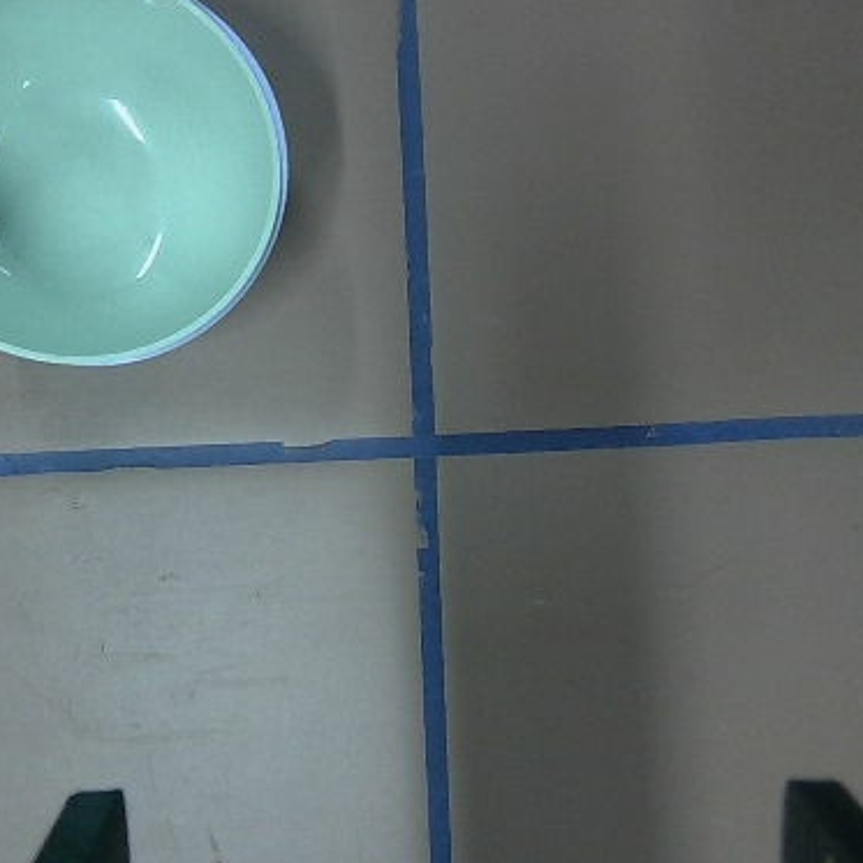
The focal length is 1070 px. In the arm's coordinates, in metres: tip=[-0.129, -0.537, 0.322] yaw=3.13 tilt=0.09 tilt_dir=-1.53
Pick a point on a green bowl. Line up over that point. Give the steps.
Green bowl: at (68, 144)
Spot straight below the gripper: (402, 535)
Error right in the image ≈ -0.142 m
Error up in the image ≈ 0.176 m
Image right, in the arm's axes = (cos(yaw), sin(yaw)) = (cos(3.13), sin(3.13)) = (-1.000, 0.012)
Image up, in the arm's axes = (-sin(yaw), cos(yaw)) = (-0.012, -1.000)
Move = error right × image right + error up × image up = -0.142 × (-1.000, 0.012) + 0.176 × (-0.012, -1.000) = (0.140, -0.178) m
Target = tip + move = (-0.129, -0.537) + (0.140, -0.178) = (0.011, -0.715) m
Length of the move = √(0.140² + (-0.178)²) = 0.226 m
Lined up before the move (within 0.02 m)? 0.226 ≥ 0.02, so no
